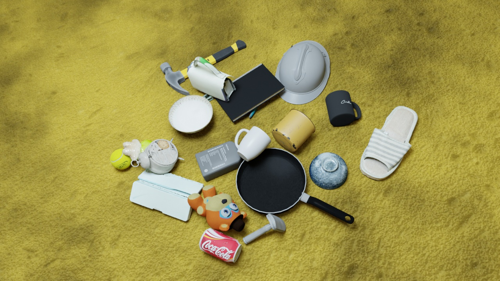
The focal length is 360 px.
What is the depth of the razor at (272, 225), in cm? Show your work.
Edge pixels: (242, 239), (285, 225)
Physical size across the view ≈ 12.4 cm
Apparent size = √((285 − 242)² + (239 − 225)²) = 45 px
Distance = focal length × physical size / apparent size = 360 × 12.4 / 45 = 99.2 cm
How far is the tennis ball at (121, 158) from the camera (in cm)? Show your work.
Edge pixels: (113, 151), (127, 168)
Physical size across the view ≈ 6.9 cm
Apparent size = √((127 − 113)² + (168 − 151)²) = 22 px
Distance = focal length × physical size / apparent size = 360 × 6.9 / 22 = 112.9 cm
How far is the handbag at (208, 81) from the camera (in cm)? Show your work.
Edge pixels: (188, 66), (231, 94)
Physical size across the view ≈ 16.5 cm
Apparent size = √((231 − 188)² + (94 − 66)²) = 51 px
Distance = focal length × physical size / apparent size = 360 × 16.5 / 51 = 116.5 cm
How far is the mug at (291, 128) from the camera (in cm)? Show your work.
Edge pixels: (307, 116), (280, 145)
Physical size across the view ≈ 12.1 cm
Apparent size = √((307 − 280)² + (145 − 116)²) = 40 px
Distance = focal length × physical size / apparent size = 360 × 12.1 / 40 = 108.9 cm
